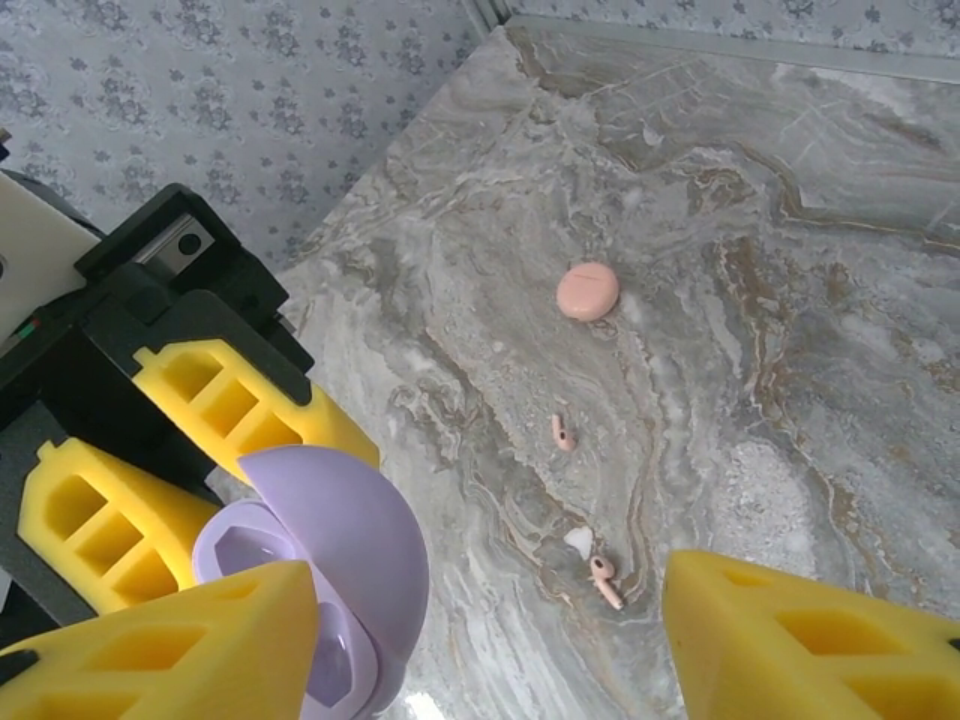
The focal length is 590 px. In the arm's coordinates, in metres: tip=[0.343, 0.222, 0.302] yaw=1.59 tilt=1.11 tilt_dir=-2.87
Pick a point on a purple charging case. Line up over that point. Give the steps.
Purple charging case: pixel (327, 510)
Spot straight below the gripper: (737, 701)
Offset right in the picture ≈ -0.025 m
Offset up in the picture ≈ 0.012 m
Picture right, in the arm's axes = (cos(yaw), sin(yaw)) = (cos(1.59), sin(1.59)) = (-0.019, 1.000)
Picture up, in the arm's axes = (-sin(yaw), cos(yaw)) = (-1.000, -0.019)
Move = offset right × picture right + offset up × picture up = -0.025 × (-0.019, 1.000) + 0.012 × (-1.000, -0.019) = (-0.012, -0.025) m
Goal = tip + move = (0.343, 0.222) + (-0.012, -0.025) = (0.331, 0.197) m
Length of the move = √((-0.012)² + (-0.025)²) = 0.028 m
Lined up already (within 0.02 m)? 0.028 ≥ 0.02, so no
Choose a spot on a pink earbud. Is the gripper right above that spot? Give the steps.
Pink earbud: pixel (602, 569)
Spot straight below the gripper: (737, 701)
Offset right in the picture ≈ -0.060 m
Offset up in the picture ≈ 0.073 m
Picture right, in the arm's axes = (cos(yaw), sin(yaw)) = (cos(1.59), sin(1.59)) = (-0.019, 1.000)
Picture up, in the arm's axes = (-sin(yaw), cos(yaw)) = (-1.000, -0.019)
Move = offset right × picture right + offset up × picture up = -0.060 × (-0.019, 1.000) + 0.073 × (-1.000, -0.019) = (-0.072, -0.061) m
Goal = tip + move = (0.343, 0.222) + (-0.072, -0.061) = (0.271, 0.161) m
Length of the move = √((-0.072)² + (-0.061)²) = 0.094 m
Lined up (within 0.02 m)? 0.094 ≥ 0.02, so no
